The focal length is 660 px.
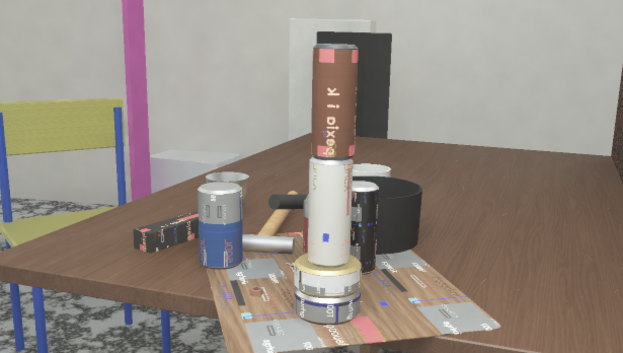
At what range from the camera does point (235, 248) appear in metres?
1.00

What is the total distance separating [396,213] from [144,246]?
411 millimetres

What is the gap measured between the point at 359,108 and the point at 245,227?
130.7 cm

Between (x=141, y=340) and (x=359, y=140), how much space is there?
3.492ft

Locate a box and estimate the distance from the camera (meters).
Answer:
[166,232], 1.092 meters

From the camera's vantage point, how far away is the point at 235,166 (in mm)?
1750

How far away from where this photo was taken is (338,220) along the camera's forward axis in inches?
31.41

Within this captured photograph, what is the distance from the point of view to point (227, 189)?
0.98 m

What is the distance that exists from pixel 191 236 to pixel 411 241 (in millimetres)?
375

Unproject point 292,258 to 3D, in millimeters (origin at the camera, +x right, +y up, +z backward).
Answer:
(-31, -130, -1055)

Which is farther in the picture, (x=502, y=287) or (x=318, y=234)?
(x=502, y=287)

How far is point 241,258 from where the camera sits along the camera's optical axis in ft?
3.34

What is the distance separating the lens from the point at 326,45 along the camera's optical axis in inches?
29.84

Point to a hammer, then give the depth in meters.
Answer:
[266, 234], 1.096 meters

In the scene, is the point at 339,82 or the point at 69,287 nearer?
the point at 339,82

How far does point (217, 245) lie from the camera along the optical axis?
98.8cm

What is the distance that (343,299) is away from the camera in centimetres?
81.1

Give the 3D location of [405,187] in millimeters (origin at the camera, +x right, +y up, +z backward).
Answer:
(170, -19, -1190)

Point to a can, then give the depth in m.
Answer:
[364, 224], 0.964 m
